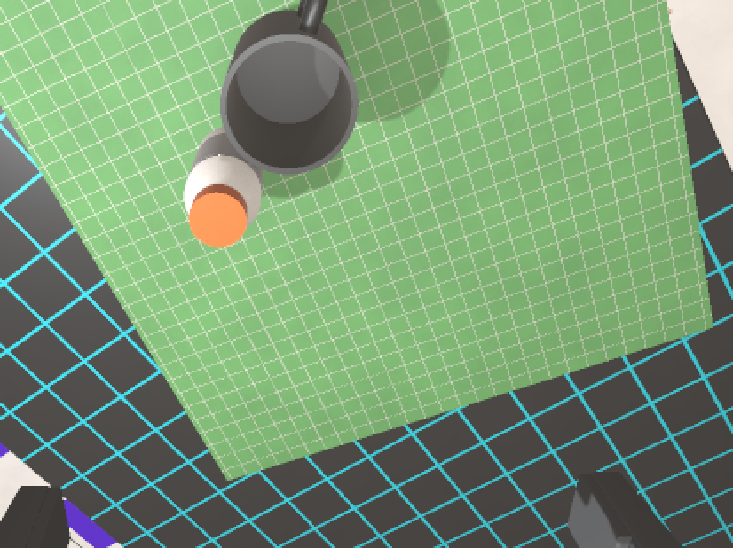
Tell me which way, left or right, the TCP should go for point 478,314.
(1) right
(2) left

(1)

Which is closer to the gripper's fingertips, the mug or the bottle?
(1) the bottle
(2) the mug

(1)

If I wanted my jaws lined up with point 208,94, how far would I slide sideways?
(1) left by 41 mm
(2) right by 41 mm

(1)

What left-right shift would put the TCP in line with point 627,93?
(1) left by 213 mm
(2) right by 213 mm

(2)

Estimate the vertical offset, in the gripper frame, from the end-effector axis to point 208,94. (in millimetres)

Up by 15 mm

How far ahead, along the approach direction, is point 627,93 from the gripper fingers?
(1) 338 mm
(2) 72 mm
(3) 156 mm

(1)

